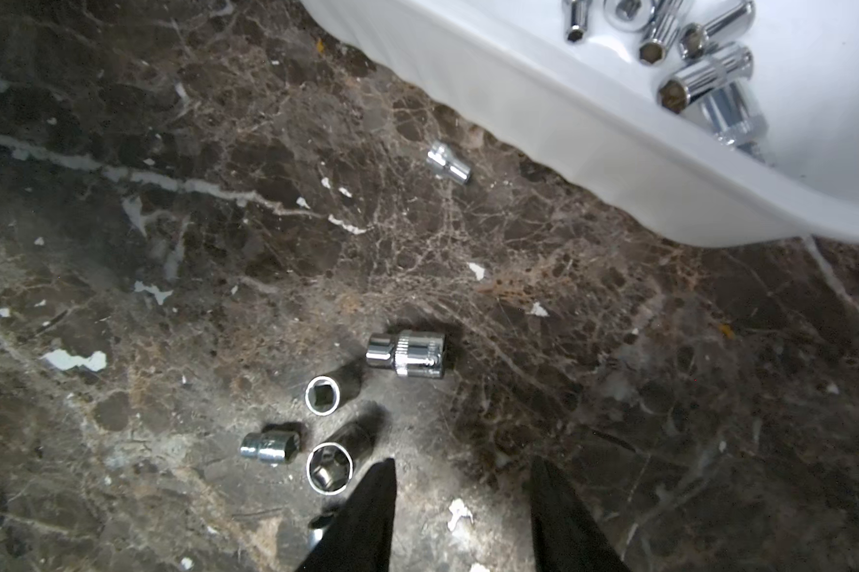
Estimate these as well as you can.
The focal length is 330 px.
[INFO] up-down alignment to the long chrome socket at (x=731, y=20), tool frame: up: 116 mm
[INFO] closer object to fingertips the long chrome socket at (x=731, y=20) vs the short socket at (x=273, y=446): the short socket
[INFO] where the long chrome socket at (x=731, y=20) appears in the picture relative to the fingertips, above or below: above
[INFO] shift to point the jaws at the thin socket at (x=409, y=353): left: 19 mm, up: 11 mm
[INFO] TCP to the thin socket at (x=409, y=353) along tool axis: 38 mm
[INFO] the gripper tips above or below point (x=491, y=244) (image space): below
